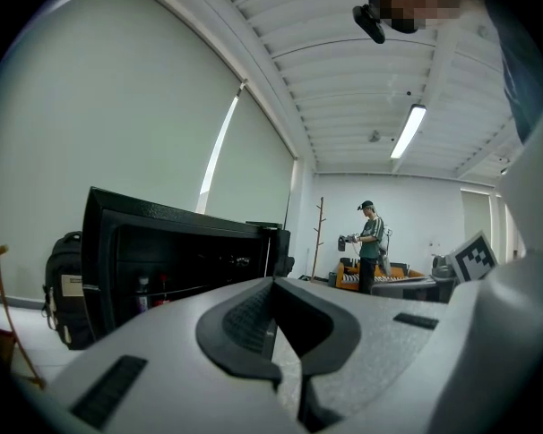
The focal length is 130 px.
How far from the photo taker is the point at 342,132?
1.985m

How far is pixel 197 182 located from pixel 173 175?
18.9 cm

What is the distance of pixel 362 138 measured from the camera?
6.459 ft

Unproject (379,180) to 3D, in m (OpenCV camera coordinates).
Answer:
(2.603, -0.873, 2.671)

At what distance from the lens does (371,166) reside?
8.810 ft

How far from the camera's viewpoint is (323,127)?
1.973 m

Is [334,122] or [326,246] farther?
[326,246]

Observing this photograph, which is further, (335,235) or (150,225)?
(335,235)

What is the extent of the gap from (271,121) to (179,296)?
6.792 ft

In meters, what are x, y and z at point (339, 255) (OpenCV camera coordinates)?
(1.561, 0.901, 2.874)

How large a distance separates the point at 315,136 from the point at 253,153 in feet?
5.128

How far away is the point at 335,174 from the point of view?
3.181 metres

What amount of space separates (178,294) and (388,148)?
11.584 feet

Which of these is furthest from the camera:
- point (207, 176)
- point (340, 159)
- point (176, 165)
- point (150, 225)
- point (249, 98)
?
point (340, 159)

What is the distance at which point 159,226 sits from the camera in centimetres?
14.8

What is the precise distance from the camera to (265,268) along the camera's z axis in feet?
1.192

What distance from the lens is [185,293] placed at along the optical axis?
43.2 cm

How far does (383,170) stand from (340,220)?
64.21 inches

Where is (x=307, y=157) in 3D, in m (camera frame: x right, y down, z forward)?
(0.766, -1.269, 2.645)

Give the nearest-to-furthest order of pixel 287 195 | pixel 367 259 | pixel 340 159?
pixel 367 259
pixel 287 195
pixel 340 159

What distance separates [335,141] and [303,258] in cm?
254.0

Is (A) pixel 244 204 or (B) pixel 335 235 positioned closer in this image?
(A) pixel 244 204

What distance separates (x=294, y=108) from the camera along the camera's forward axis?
1632 mm
